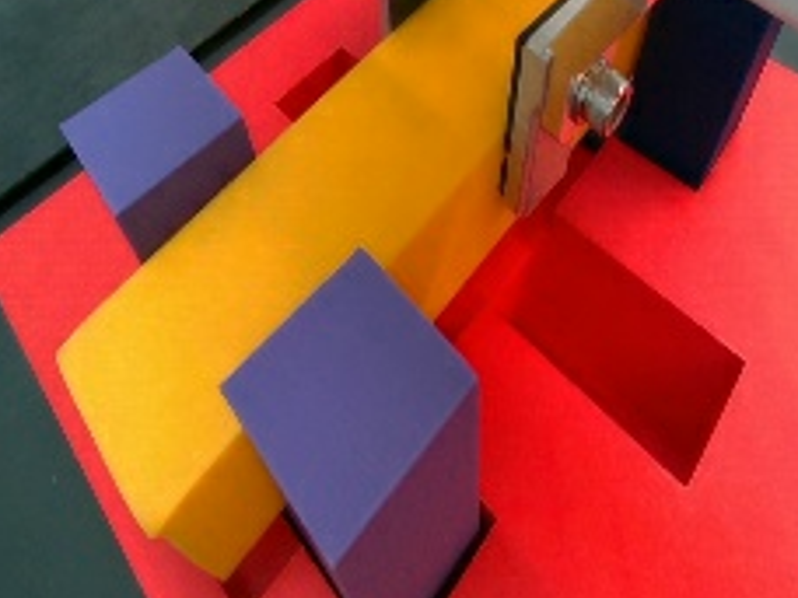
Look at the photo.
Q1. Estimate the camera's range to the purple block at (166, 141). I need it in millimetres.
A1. 115

